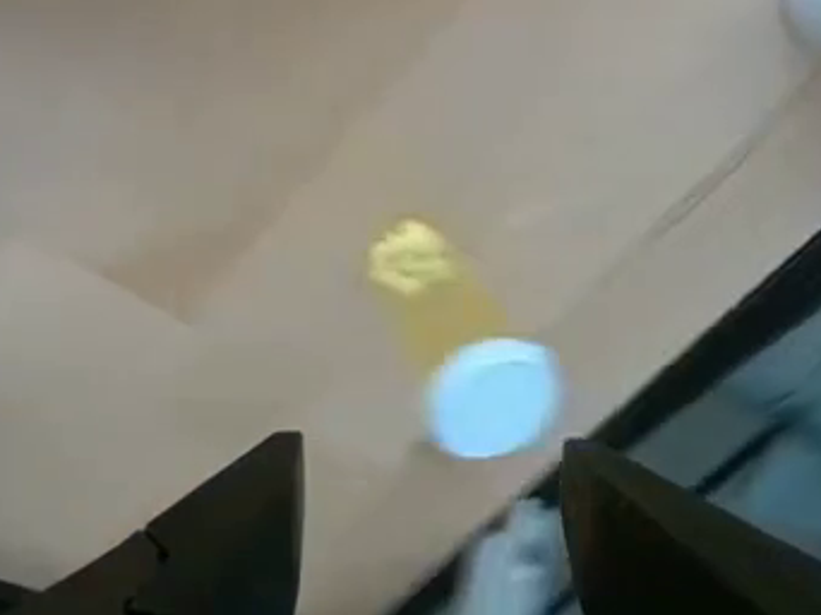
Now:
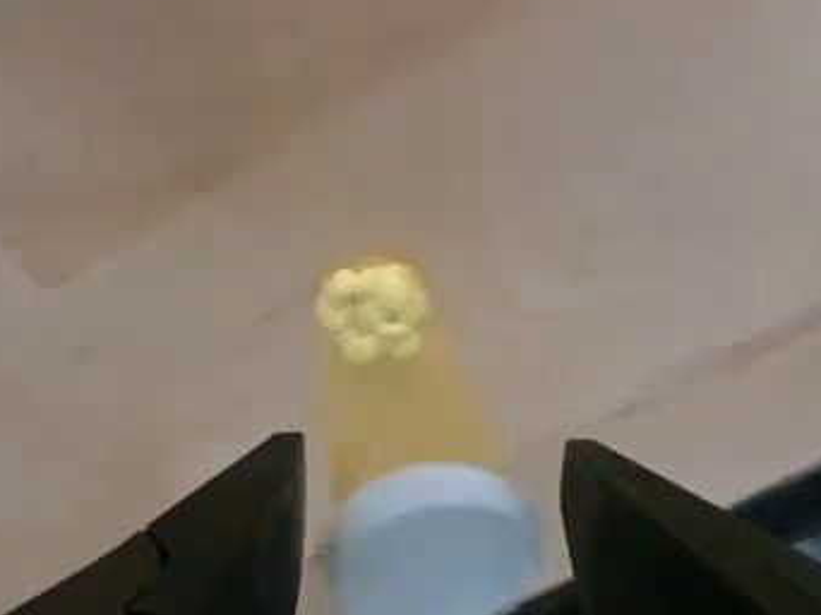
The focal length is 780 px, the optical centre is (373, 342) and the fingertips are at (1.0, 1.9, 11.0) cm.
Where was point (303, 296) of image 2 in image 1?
[360, 267]
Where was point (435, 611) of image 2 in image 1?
[505, 433]
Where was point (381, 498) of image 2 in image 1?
[448, 373]
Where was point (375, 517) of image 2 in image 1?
[451, 388]
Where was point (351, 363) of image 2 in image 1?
[405, 296]
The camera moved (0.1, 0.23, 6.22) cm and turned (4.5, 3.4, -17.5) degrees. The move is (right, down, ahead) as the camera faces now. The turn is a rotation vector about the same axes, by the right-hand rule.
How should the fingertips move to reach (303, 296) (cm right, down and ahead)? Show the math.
In image 1: (360, 267)
Lens distortion: small
With the camera's turn undone = (360, 267) rotated by (-4.5, -3.4, 17.5) degrees = (328, 320)
Disparity in x = 328 - 303 = 25 px
Pixels from centre = 328 - 373 = -45 px
Depth = (focal length · move right - pixels from centre · move ahead) / disparity = (780 · 0.1 - (-45) · 6.22) / 25 = (78 - (-279.9)) / 25 = 357.9 / 25 = 14.3 cm
Right of the camera = (x - centre x) · depth / focal length = (303 - 373) · 14.3 / 780 = -1.3 cm
Down from the camera = (y - centre y) · depth / focal length = (296 - 342) · 14.3 / 780 = -0.8 cm
Offset = (right, down, depth) - fingertips = (-1.3, -0.8, 14.3) - (1.0, 1.9, 11.0) = (-2.3, -2.7, 3.3) cm
Is that point where the fingertips would close? no
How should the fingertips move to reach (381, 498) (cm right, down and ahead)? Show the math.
In image 1: (448, 373)
Lens distortion: small
With the camera's turn undone = (448, 373) rotated by (-4.5, -3.4, 17.5) degrees = (380, 448)
Disparity in y = 448 - 498 = -50 px
Pixels from centre = 448 - 342 = 106 px
Depth = (focal length · move down - pixels from centre · move ahead) / disparity = (780 · 0.23 - 106 · 6.22) / (-50) = (179.4 - 659.32) / (-50) = -479.92 / (-50) = 9.6 cm
Right of the camera = (x - centre x) · depth / focal length = (381 - 373) · 9.6 / 780 = 0.1 cm
Down from the camera = (y - centre y) · depth / focal length = (498 - 342) · 9.6 / 780 = 1.9 cm
Offset = (right, down, depth) - fingertips = (0.1, 1.9, 9.6) - (1.0, 1.9, 11.0) = (-0.9, 0.0, -1.4) cm
Is that point where the fingertips would close? yes
